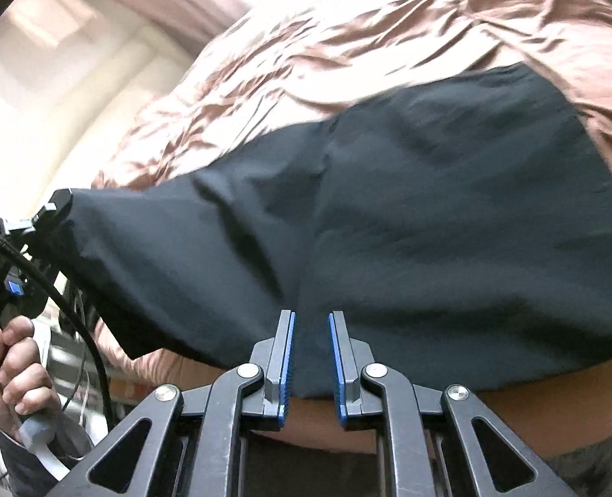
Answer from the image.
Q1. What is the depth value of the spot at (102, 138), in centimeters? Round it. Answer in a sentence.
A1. The range from the camera to the spot at (102, 138) is 99 cm.

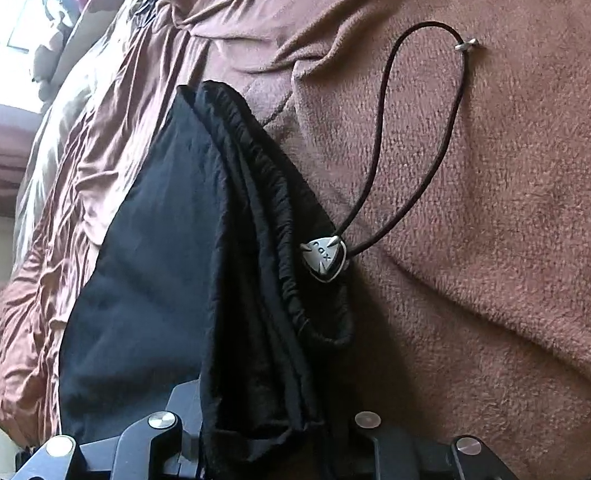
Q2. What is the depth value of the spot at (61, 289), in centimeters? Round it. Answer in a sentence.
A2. The range from the camera to the spot at (61, 289) is 55 cm.

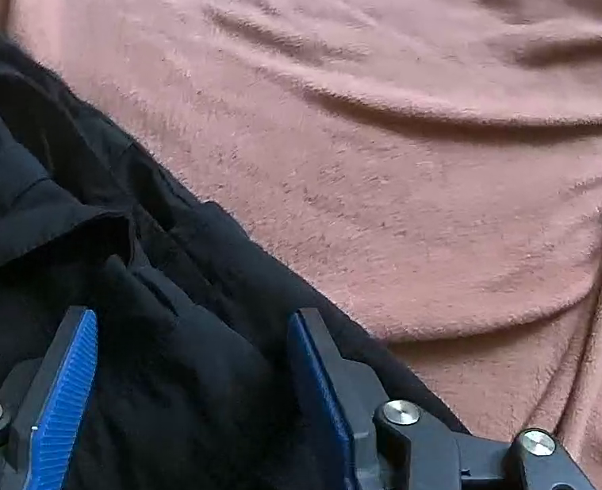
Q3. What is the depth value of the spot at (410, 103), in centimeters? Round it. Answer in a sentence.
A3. The range from the camera to the spot at (410, 103) is 18 cm.

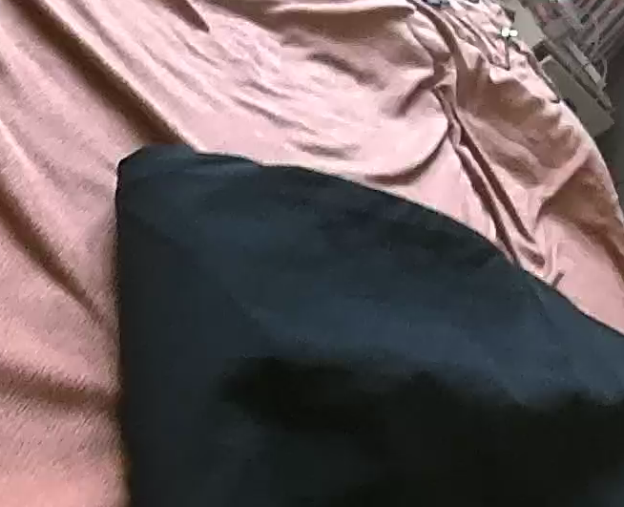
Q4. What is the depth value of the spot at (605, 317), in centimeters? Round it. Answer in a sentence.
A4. The range from the camera to the spot at (605, 317) is 52 cm.

